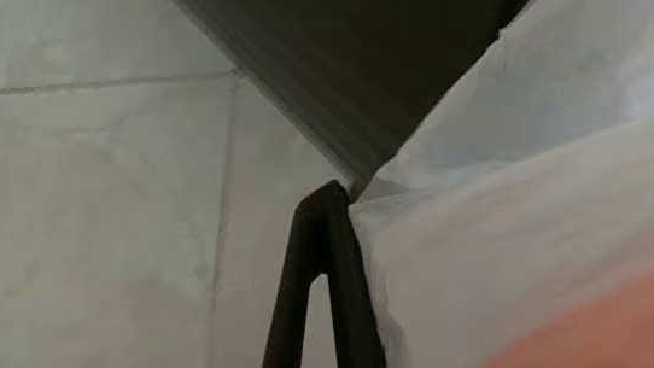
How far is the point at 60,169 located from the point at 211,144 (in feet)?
0.254

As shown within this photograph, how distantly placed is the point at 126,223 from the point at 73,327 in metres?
0.067

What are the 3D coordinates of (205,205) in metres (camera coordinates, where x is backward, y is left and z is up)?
(-0.423, 0.066, -0.012)

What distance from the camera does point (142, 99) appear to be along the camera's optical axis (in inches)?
14.80

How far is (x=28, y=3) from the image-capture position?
331mm

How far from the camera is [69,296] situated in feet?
1.330

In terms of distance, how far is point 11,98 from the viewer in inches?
13.54

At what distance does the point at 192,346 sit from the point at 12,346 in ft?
0.350

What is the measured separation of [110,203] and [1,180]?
0.179ft

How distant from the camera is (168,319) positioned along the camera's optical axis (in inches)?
17.61

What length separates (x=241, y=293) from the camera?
1.535 feet

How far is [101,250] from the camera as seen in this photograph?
1.321 ft

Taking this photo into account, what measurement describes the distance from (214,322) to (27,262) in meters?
0.125

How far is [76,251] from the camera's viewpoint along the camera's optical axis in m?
0.396

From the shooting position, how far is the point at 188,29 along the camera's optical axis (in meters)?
0.373

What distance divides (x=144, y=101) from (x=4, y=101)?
6.4 cm

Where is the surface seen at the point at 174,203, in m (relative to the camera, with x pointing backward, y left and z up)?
(-0.412, 0.081, -0.010)

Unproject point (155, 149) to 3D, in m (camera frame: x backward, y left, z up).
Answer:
(-0.392, 0.087, 0.017)
